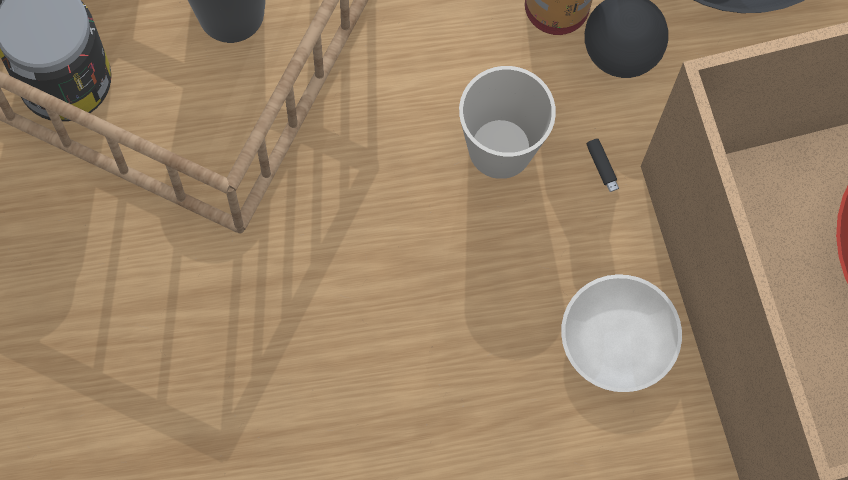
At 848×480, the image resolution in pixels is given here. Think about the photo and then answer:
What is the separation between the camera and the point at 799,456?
4.060 ft

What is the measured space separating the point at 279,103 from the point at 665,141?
28.8cm

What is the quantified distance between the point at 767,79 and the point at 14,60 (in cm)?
55.1

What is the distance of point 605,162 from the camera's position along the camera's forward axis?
1.49 metres

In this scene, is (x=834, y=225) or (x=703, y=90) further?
(x=834, y=225)

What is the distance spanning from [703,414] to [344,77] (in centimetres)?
39.1

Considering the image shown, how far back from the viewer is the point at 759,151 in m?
1.50

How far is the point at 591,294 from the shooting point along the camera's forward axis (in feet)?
4.76

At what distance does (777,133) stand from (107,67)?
53.1cm

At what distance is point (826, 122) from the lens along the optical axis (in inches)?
58.48

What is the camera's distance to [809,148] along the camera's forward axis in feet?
4.92

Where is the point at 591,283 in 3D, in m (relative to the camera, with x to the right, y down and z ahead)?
(0.129, 0.034, 1.447)

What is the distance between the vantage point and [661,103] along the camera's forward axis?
1.51m

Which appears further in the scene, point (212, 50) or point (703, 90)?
point (212, 50)

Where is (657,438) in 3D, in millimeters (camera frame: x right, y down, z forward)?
(178, 152, 1431)

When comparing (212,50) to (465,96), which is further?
(212,50)

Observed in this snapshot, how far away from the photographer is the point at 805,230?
1478mm
